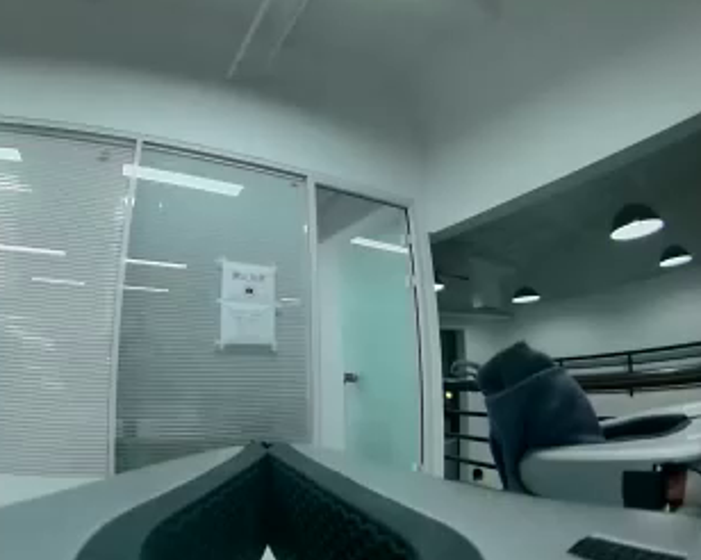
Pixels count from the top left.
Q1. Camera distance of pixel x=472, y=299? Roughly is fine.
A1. 158 inches

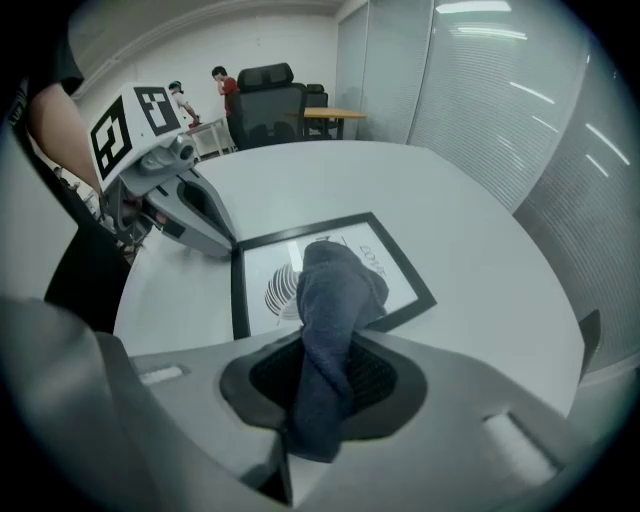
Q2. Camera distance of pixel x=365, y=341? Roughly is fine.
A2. 3 inches

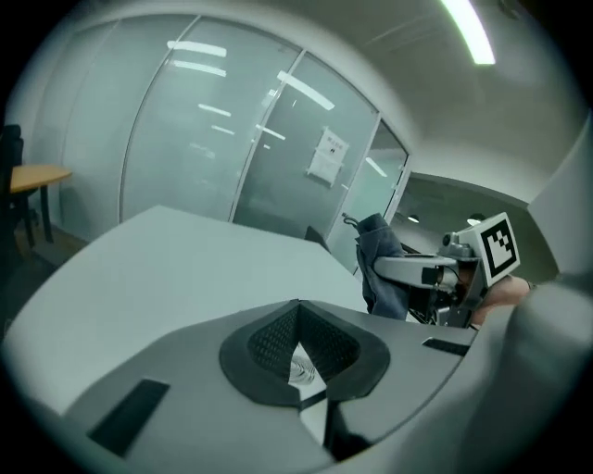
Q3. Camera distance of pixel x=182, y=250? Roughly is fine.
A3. 14 inches

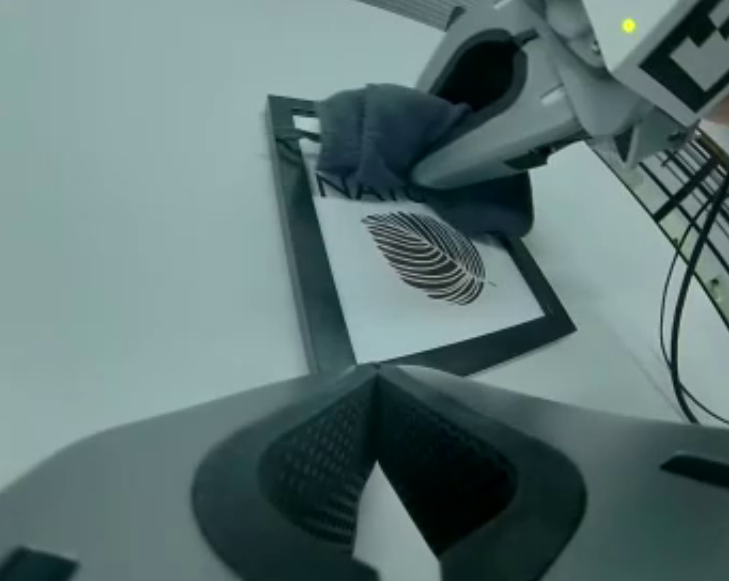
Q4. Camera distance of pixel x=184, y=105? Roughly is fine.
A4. 6 inches

